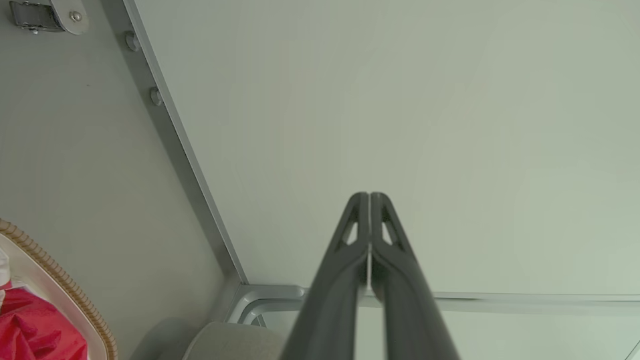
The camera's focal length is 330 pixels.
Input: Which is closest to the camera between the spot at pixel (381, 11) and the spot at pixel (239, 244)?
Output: The spot at pixel (381, 11).
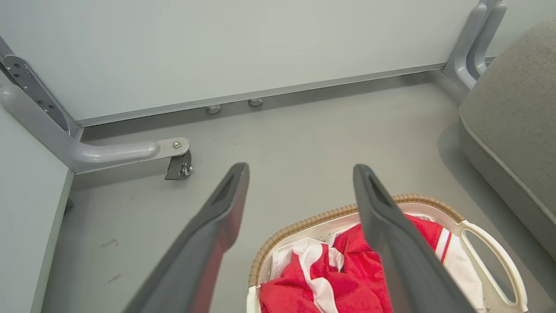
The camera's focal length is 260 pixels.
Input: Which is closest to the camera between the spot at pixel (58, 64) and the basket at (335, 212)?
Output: The basket at (335, 212).
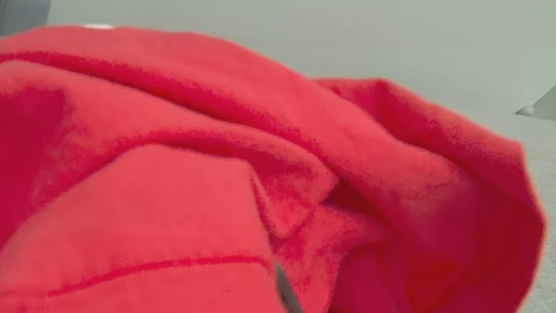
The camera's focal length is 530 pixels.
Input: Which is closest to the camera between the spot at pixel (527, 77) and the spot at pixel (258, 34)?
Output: The spot at pixel (258, 34).
